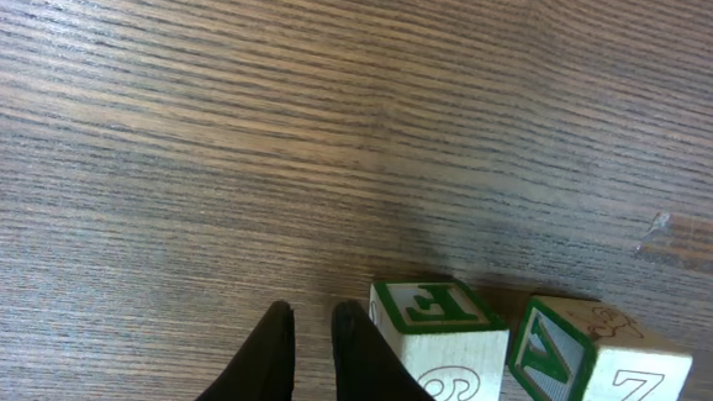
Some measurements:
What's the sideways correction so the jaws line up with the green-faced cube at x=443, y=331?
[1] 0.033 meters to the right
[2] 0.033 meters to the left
[1]
